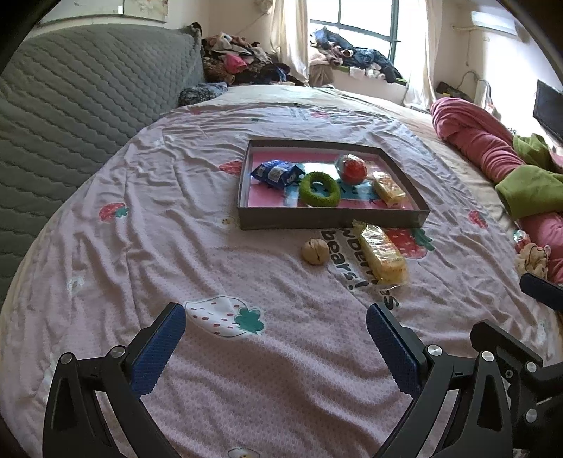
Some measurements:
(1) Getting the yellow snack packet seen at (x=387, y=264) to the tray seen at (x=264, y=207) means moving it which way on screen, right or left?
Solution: Left
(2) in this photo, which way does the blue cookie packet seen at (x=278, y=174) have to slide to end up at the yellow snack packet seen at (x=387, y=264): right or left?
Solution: Right
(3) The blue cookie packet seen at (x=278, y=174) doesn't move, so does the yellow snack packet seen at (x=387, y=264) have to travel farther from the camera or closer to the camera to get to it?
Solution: Farther
